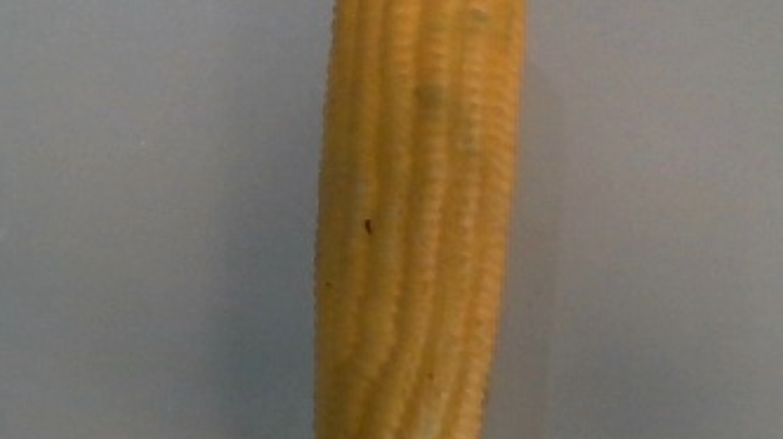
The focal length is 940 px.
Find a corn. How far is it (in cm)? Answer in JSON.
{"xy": [428, 22], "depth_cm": 21.4}
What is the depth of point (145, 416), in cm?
28.0
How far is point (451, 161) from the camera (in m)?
0.21
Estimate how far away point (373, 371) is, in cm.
21.2
